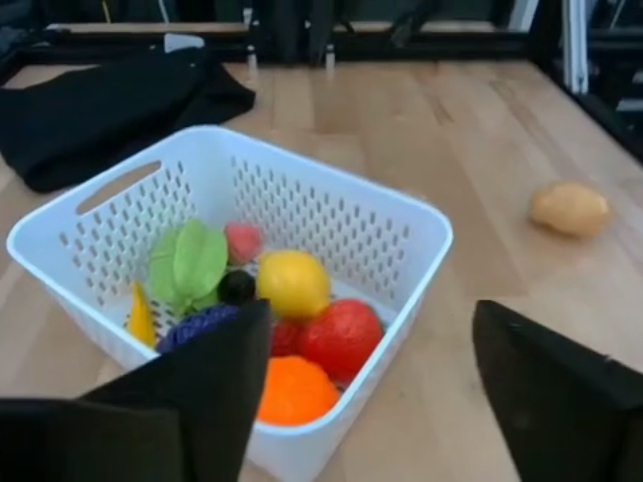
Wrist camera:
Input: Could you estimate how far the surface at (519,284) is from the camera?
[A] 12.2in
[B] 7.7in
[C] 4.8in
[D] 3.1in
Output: A
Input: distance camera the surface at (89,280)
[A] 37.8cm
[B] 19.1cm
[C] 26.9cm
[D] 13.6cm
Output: C
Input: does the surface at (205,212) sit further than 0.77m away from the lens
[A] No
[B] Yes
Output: A
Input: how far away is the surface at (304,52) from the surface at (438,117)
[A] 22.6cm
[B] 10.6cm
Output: A
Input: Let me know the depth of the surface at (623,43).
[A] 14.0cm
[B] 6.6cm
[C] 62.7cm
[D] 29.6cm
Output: C
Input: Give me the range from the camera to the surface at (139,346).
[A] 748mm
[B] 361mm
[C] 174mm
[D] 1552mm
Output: C
